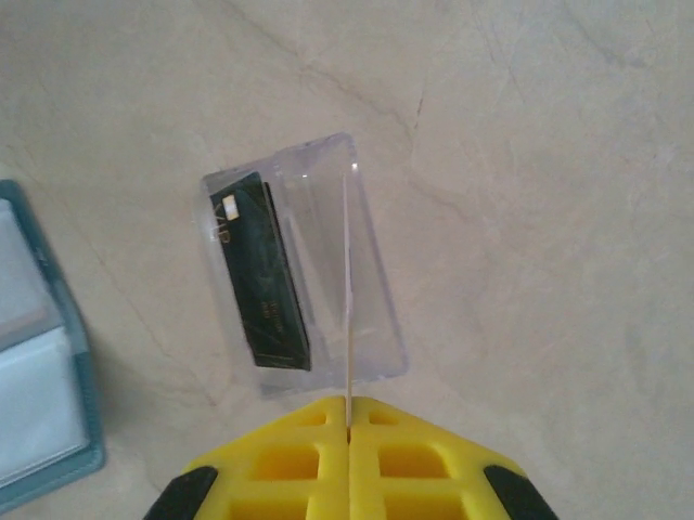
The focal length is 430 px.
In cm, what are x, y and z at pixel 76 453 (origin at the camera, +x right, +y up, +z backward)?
(-12.6, -9.1, -20.0)

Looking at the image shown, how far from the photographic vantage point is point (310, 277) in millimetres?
234

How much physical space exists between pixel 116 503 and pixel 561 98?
0.337 metres

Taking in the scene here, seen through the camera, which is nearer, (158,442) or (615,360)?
(158,442)

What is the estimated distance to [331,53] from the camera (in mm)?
235

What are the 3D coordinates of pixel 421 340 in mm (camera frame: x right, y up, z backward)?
(45, -45, -241)

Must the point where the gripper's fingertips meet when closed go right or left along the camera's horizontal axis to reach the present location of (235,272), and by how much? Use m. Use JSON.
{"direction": "left", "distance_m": 0.053}

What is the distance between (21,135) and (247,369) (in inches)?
6.76

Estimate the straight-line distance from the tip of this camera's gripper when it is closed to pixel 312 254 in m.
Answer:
0.148

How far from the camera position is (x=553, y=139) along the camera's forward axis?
24.7 cm

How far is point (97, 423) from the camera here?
21.0 centimetres

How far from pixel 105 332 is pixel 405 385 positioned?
0.542 ft

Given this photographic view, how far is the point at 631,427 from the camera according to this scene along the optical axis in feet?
0.826

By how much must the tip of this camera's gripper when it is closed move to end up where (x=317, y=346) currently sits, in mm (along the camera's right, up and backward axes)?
(-15, -11, -140)

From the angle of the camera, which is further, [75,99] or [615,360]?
[615,360]

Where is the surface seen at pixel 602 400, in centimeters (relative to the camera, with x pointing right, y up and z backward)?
(15.4, -8.2, -25.0)

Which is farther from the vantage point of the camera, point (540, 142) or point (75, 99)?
point (540, 142)

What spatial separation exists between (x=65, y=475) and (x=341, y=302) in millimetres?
154

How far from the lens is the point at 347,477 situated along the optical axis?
6.0cm

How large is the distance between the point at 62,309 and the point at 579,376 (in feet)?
0.950

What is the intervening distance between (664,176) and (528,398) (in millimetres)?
156

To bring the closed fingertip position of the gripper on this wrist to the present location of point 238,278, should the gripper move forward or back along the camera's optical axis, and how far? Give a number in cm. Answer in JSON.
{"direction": "forward", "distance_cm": 11.3}

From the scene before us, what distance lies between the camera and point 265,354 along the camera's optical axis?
0.683 ft

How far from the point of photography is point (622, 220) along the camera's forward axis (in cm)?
25.1

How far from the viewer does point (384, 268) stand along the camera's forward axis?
0.783 ft
